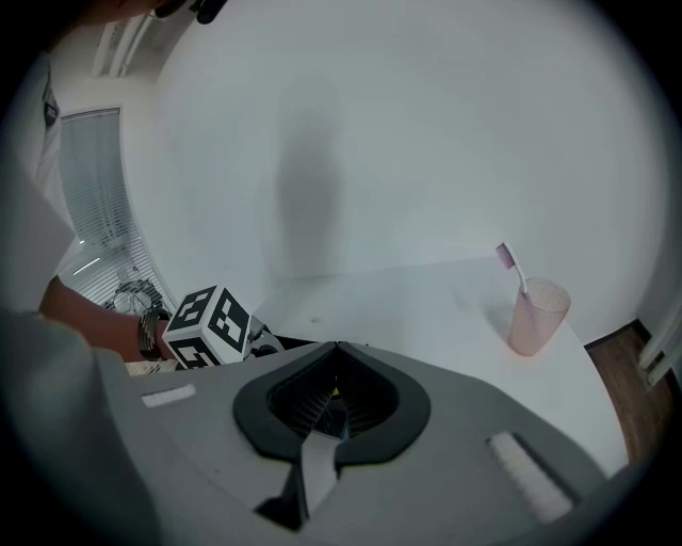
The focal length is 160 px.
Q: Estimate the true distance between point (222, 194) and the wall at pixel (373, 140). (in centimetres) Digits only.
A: 57.0
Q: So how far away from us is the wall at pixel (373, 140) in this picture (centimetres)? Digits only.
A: 33.1
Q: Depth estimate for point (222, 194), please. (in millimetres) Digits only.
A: 506
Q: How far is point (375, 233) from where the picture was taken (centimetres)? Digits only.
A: 45.7
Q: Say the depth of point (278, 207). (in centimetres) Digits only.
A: 49.2
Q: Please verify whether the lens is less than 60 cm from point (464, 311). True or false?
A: True.
